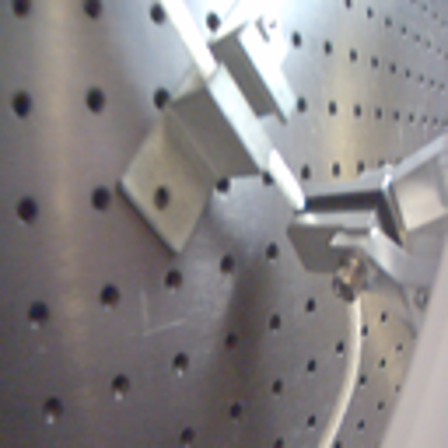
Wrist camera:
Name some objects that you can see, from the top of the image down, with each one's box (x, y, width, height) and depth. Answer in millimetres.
1. metal angle bracket: [210, 18, 84, 104]; 119 mm
2. metal angle bracket: [122, 66, 151, 186]; 125 mm

